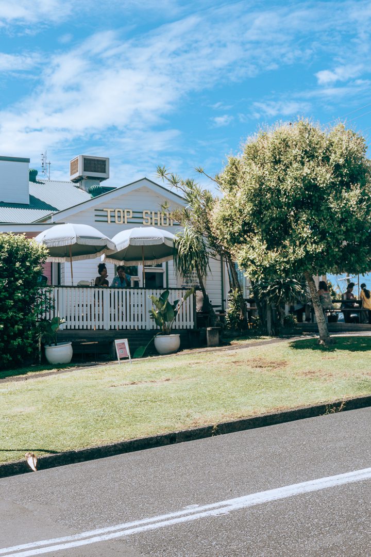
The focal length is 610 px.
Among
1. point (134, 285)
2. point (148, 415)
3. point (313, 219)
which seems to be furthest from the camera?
point (134, 285)

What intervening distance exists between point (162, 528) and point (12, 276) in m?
10.8

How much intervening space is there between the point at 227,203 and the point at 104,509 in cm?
1069

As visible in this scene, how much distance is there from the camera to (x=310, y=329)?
1825 cm

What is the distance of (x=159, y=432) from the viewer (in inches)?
298

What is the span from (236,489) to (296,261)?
8690 millimetres

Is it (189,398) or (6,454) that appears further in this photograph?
(189,398)

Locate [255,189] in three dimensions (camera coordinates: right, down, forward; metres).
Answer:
(1.61, -2.03, 13.91)

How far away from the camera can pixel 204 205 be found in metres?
19.3

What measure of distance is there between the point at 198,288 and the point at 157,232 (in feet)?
8.51

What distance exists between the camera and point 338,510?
4.56 metres

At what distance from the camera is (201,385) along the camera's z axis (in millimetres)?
10461

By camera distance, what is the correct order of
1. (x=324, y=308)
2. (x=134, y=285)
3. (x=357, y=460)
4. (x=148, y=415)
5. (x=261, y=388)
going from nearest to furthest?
(x=357, y=460), (x=148, y=415), (x=261, y=388), (x=324, y=308), (x=134, y=285)

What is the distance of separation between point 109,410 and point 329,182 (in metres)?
7.44

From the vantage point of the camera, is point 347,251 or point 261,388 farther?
point 347,251

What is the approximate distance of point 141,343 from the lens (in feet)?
53.2

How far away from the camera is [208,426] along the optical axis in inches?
308

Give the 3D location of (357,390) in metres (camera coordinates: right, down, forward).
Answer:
(2.70, 1.76, 9.55)

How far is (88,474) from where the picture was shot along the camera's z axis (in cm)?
627

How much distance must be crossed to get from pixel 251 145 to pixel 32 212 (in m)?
12.3

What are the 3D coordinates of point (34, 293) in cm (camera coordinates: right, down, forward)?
(-363, 35, 1461)

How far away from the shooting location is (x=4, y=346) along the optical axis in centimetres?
1402

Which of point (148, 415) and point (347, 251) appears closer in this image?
point (148, 415)
